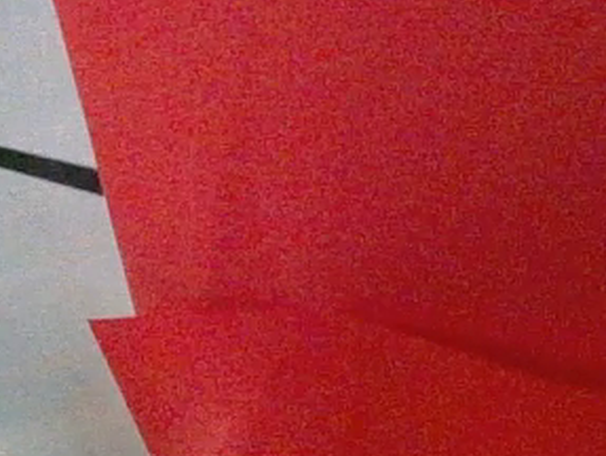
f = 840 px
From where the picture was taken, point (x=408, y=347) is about 7.8 cm away.
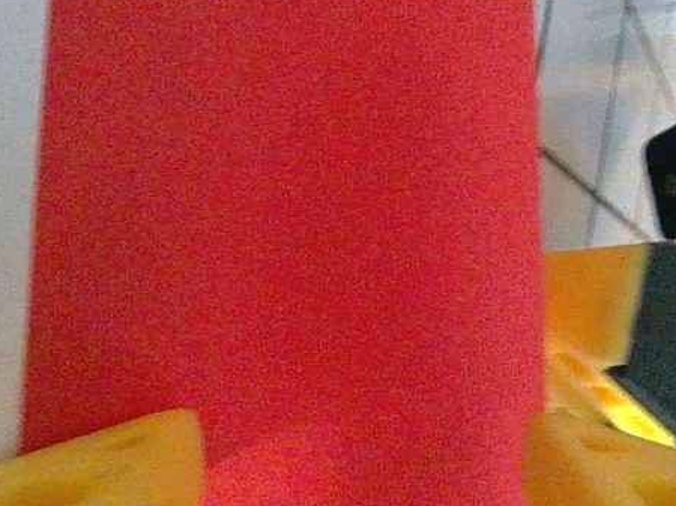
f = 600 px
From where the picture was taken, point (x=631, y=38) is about 30.1 cm away.
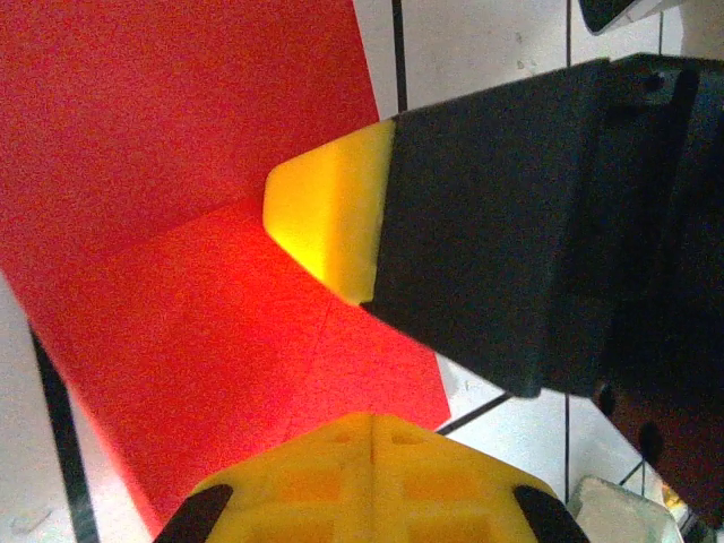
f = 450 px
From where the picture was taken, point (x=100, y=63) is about 8.8 cm away.
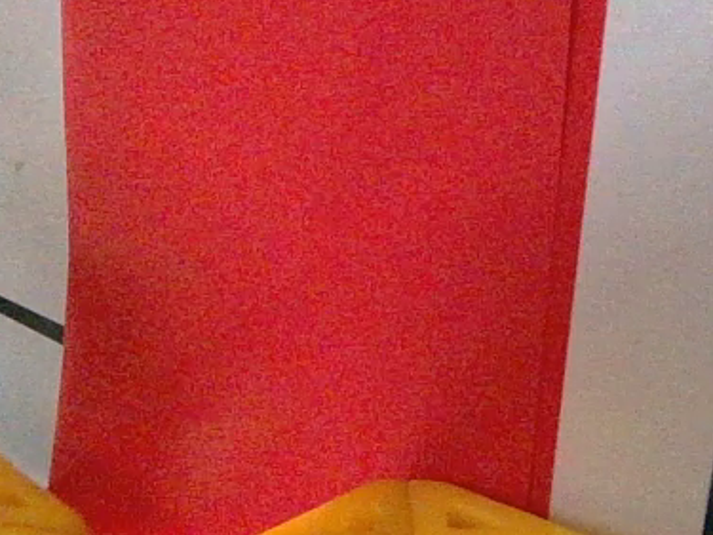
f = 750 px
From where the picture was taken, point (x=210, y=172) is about 10.3 cm away.
